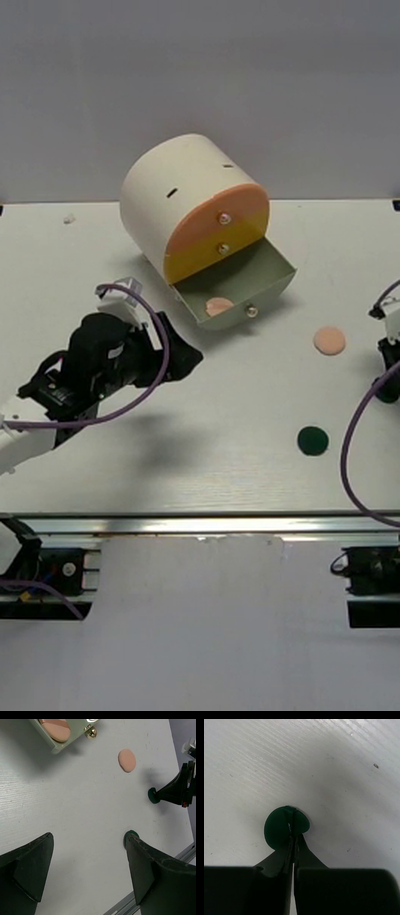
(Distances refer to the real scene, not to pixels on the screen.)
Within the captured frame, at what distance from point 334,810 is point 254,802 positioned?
67mm

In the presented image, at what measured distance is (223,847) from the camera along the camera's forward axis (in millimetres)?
166

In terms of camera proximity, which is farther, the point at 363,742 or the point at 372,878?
the point at 363,742

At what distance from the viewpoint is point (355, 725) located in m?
0.110

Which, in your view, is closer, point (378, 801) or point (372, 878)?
point (372, 878)

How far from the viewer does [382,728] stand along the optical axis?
108 millimetres

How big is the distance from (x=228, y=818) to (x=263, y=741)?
7.3 centimetres

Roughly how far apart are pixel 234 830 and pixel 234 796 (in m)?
0.034

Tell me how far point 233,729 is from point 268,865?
100mm

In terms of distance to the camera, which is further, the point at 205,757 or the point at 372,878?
the point at 205,757

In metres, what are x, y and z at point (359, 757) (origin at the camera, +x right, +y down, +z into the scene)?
(0.040, -0.042, 0.117)

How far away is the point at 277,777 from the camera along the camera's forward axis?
0.130 m

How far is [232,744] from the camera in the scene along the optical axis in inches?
4.88

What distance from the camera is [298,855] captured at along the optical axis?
9.3 cm

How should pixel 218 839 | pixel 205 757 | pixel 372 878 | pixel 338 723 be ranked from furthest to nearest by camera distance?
pixel 218 839 → pixel 205 757 → pixel 338 723 → pixel 372 878

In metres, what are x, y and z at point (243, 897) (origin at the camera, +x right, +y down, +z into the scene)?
(-0.011, 0.015, 0.030)

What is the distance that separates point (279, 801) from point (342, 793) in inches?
2.00

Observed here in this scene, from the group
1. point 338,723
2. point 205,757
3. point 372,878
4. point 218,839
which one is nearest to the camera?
point 372,878

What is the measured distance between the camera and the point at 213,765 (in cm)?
13.2

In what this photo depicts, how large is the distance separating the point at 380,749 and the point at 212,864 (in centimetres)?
18.9

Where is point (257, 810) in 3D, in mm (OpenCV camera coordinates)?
(-38, -6, 144)

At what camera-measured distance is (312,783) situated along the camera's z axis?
5.08 inches

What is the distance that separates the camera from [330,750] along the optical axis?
4.64 inches
